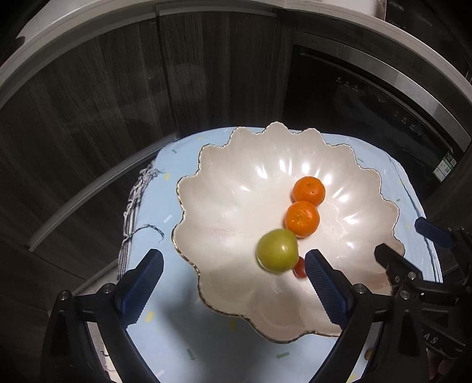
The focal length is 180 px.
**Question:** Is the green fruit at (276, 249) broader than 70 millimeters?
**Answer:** No.

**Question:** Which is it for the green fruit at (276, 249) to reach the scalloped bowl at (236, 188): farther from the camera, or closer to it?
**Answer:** Farther.

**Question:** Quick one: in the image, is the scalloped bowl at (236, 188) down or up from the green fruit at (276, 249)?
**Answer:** Up.

